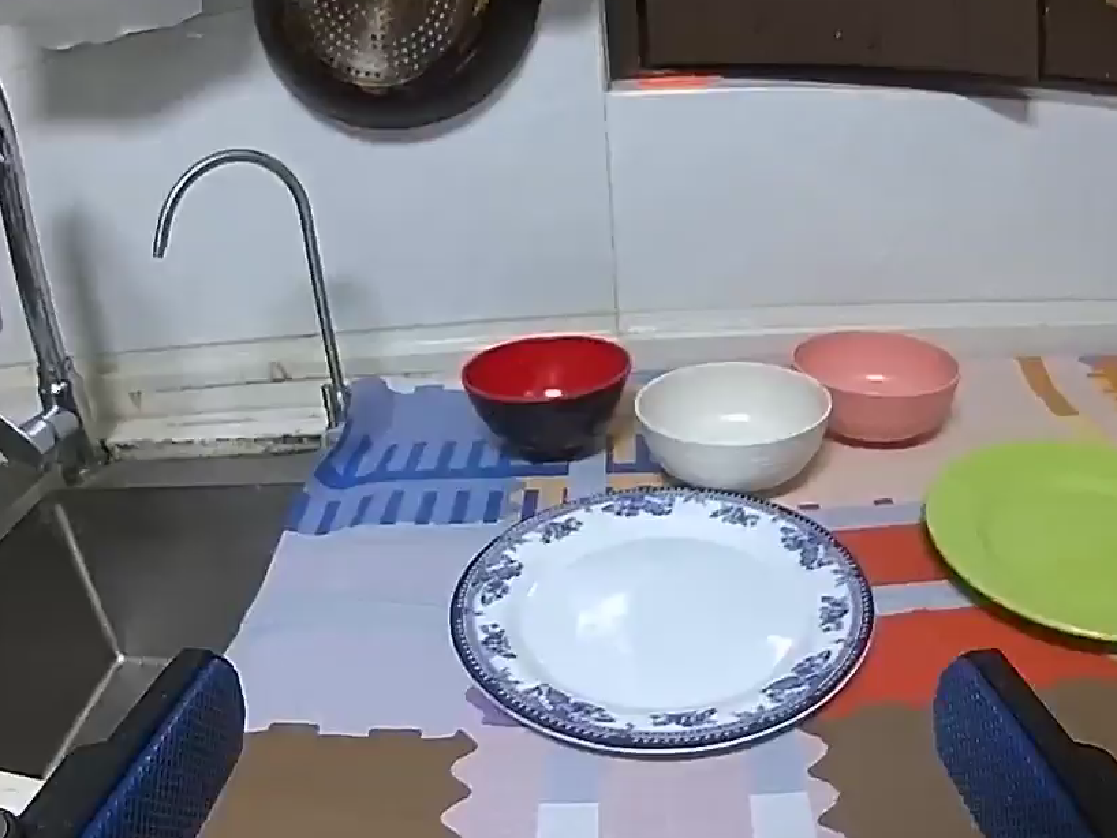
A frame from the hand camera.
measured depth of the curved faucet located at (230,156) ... 51.7 cm
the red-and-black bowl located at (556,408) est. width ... 10.1 cm
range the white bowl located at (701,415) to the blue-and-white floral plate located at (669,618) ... 19.9 cm
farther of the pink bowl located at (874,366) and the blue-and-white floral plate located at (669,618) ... the pink bowl
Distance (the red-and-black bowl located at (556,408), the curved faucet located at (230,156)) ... 28.5 cm
